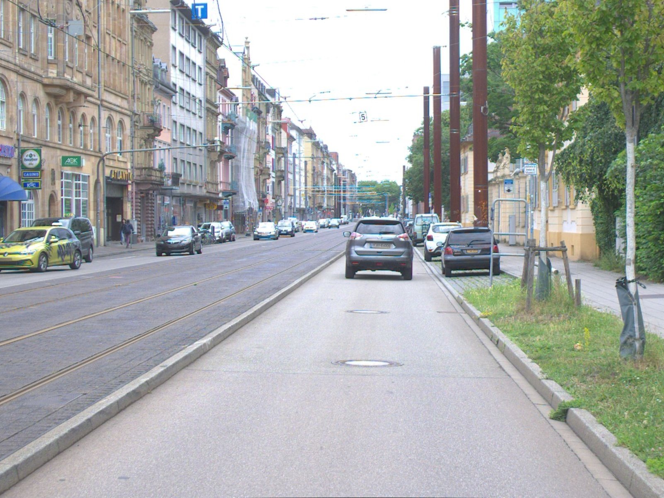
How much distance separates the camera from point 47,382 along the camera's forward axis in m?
12.8

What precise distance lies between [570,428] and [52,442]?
4159mm

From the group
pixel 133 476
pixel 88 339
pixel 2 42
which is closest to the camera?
pixel 133 476

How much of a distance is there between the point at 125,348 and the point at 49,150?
50.1m

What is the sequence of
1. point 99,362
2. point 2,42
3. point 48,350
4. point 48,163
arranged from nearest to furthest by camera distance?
point 99,362 → point 48,350 → point 2,42 → point 48,163

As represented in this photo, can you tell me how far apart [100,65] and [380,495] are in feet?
234

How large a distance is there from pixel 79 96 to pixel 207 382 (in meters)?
61.1

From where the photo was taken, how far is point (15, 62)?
2459 inches

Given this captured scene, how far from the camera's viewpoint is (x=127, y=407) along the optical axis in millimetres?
11128

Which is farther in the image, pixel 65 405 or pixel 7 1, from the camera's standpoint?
pixel 7 1

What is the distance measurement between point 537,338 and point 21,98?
162ft

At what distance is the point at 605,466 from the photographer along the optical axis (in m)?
9.29

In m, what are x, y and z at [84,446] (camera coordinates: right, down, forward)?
(-1.65, 1.31, 9.55)

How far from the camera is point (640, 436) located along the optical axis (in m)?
9.74

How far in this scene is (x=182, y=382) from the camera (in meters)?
13.6

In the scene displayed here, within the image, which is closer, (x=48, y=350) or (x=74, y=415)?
(x=74, y=415)

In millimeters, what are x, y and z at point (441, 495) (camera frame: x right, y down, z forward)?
(630, 1411, 8188)

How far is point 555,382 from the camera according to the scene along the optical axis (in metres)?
13.3

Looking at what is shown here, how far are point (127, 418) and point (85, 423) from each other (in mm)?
945

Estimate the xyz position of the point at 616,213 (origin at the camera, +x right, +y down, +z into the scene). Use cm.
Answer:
(818, -102, 4074)

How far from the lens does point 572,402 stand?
11.9 metres

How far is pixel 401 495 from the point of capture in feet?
26.9

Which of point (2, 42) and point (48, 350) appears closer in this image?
point (48, 350)
